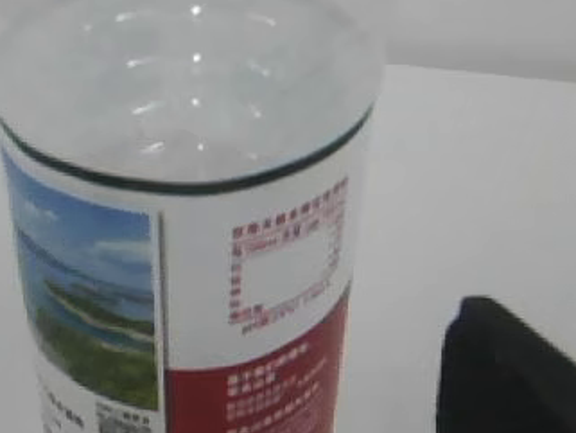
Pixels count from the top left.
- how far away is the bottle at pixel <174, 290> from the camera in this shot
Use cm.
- Around 13.1 centimetres.
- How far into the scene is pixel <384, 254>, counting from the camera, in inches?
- Around 11.6 inches.
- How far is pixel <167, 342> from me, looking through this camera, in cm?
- Around 13.8 centimetres.
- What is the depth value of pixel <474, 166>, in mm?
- Around 333 millimetres.
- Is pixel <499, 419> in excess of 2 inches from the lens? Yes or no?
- Yes.
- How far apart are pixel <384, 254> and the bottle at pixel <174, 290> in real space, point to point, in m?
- Around 0.171 metres.
